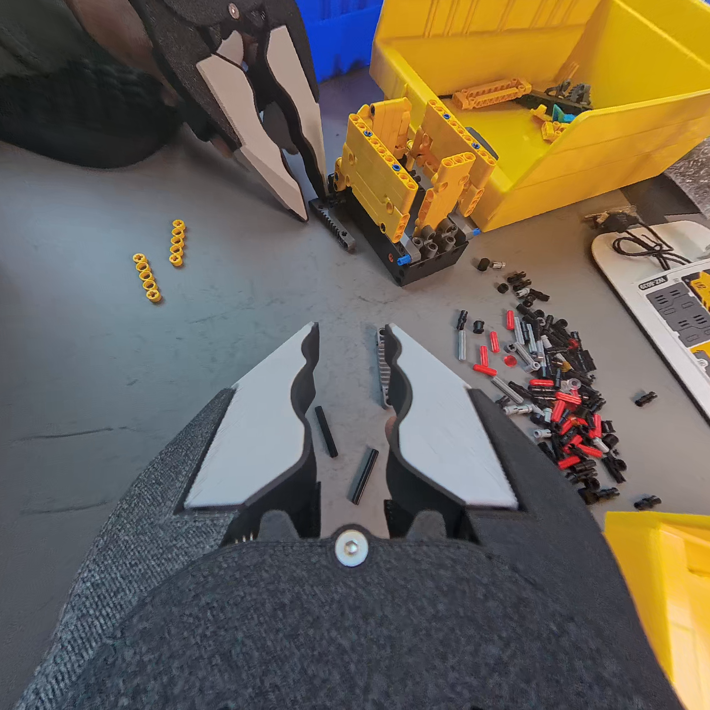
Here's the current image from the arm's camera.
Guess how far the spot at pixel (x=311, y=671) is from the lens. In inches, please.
approximately 1.5 inches
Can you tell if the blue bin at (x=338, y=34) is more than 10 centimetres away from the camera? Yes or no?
yes
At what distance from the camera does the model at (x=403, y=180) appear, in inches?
approximately 6.7 inches
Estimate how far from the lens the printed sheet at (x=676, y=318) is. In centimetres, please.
approximately 24.8 centimetres
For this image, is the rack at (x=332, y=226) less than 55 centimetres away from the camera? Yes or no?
yes
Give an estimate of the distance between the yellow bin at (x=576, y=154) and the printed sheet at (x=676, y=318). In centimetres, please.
approximately 16.4 centimetres
